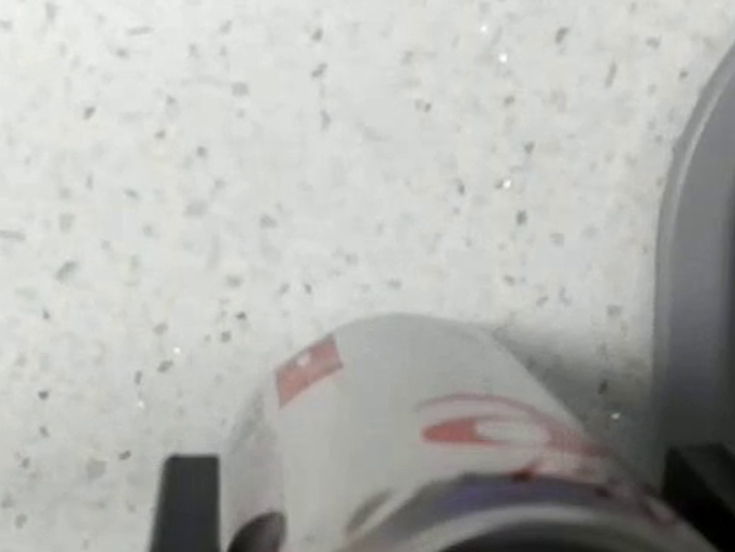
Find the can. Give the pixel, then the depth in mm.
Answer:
(379, 422), 162 mm

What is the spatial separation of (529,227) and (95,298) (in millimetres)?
78

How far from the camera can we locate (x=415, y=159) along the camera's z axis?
0.760 ft

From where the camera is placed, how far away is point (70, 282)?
231 millimetres

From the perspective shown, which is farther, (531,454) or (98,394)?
(98,394)

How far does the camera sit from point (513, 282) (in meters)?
0.235

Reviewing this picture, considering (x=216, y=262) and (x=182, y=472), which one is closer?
(x=182, y=472)

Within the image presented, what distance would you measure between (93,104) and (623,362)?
10.4 centimetres

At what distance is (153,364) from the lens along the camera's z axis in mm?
233

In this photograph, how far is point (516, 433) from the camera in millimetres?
154

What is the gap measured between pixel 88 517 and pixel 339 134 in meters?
0.084

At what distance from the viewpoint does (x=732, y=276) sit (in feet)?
0.727

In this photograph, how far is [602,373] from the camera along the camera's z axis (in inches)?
9.35

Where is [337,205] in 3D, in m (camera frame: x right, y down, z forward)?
(-0.006, -0.012, 0.232)

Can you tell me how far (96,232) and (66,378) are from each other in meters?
0.027

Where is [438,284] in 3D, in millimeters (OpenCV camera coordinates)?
(12, 2, 235)

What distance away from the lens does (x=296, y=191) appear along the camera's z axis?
231mm

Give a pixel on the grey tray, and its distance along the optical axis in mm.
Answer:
(718, 202), 217 mm
